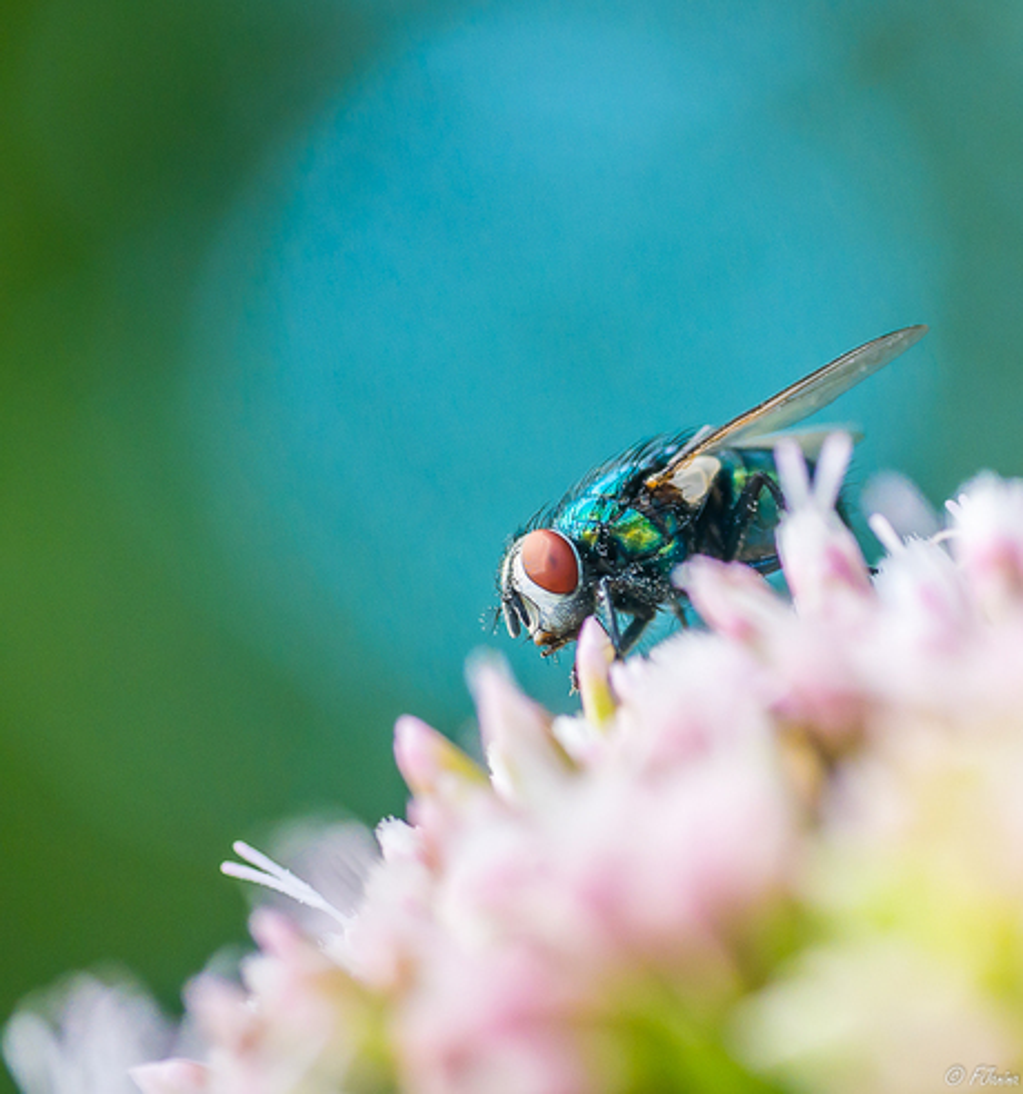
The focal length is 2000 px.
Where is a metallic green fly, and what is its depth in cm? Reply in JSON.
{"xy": [668, 514], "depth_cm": 4.1}
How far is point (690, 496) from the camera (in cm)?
4.1
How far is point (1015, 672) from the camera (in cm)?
2.5
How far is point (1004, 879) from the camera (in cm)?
2.3
